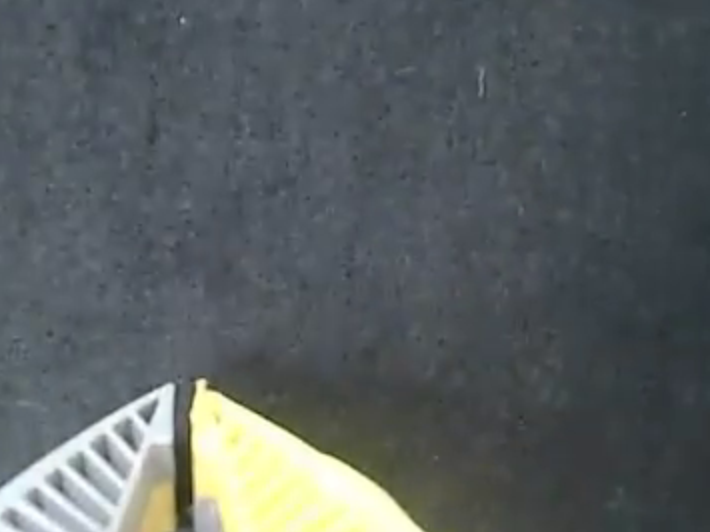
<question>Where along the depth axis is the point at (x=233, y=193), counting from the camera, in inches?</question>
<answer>5.4 inches.</answer>
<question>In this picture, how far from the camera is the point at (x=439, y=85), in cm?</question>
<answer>13.9 centimeters.</answer>
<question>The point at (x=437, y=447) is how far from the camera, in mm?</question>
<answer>135 millimeters.</answer>
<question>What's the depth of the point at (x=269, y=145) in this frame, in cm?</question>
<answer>13.7 centimeters.</answer>
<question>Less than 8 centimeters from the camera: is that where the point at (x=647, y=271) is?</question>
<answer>No.</answer>
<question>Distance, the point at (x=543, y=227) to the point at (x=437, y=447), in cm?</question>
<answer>3.6 centimeters.</answer>
